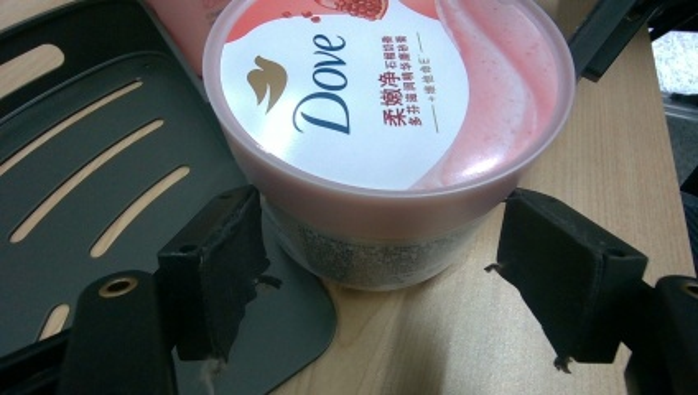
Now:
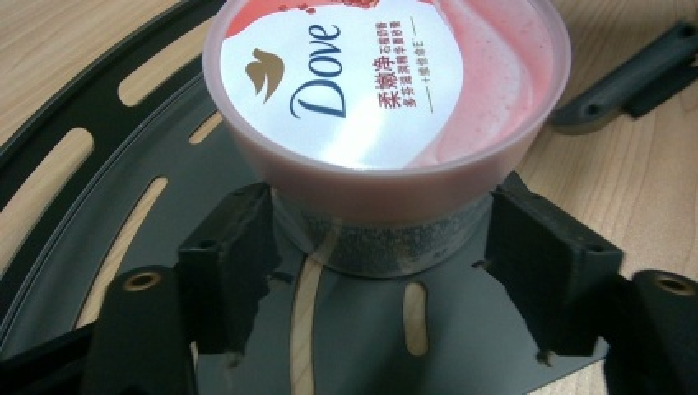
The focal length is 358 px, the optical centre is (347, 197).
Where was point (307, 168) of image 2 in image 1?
moved
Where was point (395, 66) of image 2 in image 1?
moved
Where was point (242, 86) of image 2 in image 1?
moved
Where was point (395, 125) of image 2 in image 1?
moved
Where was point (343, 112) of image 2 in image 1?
moved
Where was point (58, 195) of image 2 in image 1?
out of view
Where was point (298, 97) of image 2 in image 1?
moved
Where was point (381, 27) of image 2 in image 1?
moved
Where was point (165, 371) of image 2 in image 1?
on the gripper
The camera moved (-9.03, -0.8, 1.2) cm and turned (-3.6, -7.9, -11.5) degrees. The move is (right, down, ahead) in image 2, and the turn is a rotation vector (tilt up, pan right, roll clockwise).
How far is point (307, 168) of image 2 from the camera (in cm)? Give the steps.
Match in image 1: it moved, so can't triangulate
Depth by eye ~ 7.3 cm
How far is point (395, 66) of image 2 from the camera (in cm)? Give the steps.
Match in image 1: it moved, so can't triangulate
Depth by eye ~ 8.4 cm
